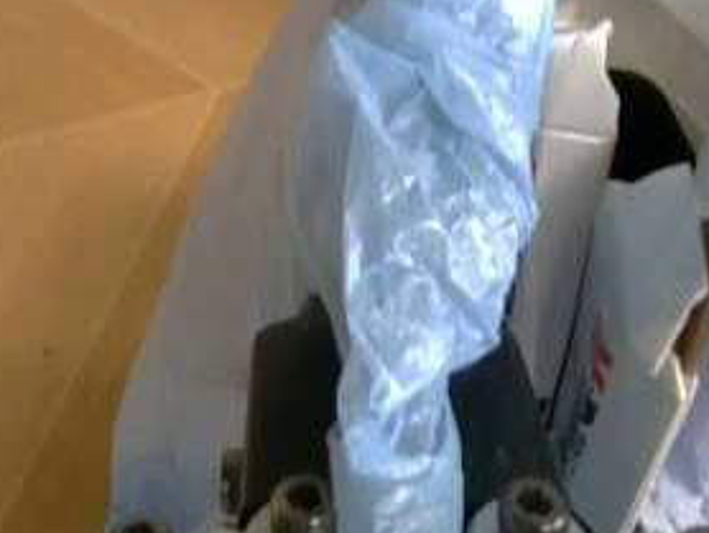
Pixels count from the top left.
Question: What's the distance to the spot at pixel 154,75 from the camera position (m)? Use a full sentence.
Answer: The camera is separated from the spot at pixel 154,75 by 0.501 m.

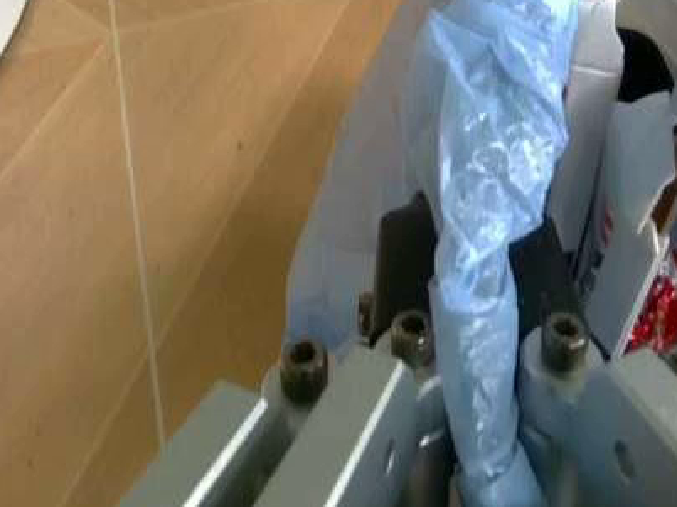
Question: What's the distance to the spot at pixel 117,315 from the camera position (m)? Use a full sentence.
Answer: The camera is separated from the spot at pixel 117,315 by 0.388 m.

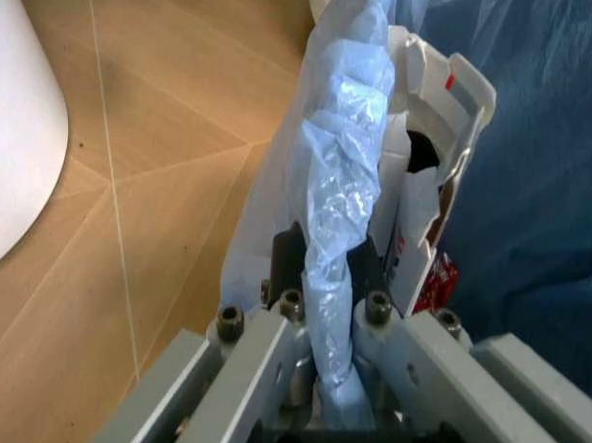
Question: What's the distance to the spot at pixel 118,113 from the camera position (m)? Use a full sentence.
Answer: The camera is separated from the spot at pixel 118,113 by 0.472 m.

